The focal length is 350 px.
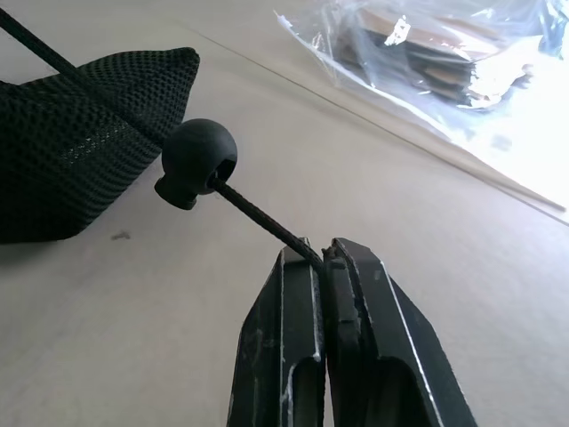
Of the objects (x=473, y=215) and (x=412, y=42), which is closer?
(x=473, y=215)

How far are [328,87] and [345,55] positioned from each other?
3.3cm

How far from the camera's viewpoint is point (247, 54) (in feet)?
1.02

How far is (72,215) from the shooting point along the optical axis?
0.16 metres

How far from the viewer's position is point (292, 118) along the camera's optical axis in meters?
0.27

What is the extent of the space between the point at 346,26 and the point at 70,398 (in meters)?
0.31

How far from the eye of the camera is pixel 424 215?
22.4 cm

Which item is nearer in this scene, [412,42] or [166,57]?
[166,57]

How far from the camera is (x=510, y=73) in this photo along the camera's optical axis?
32.4 centimetres

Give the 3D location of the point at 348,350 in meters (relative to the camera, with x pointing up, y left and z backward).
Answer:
(-0.024, -0.012, -0.062)

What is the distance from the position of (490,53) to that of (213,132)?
0.32 metres

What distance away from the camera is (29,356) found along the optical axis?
0.411ft

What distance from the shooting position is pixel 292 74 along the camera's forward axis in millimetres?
304

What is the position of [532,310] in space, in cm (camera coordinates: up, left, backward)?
(-5.2, -13.5, -18.6)

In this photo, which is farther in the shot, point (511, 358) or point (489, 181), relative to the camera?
point (489, 181)

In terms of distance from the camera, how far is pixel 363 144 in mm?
264

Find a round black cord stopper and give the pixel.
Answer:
[196, 161]

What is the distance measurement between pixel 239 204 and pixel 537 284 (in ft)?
0.65
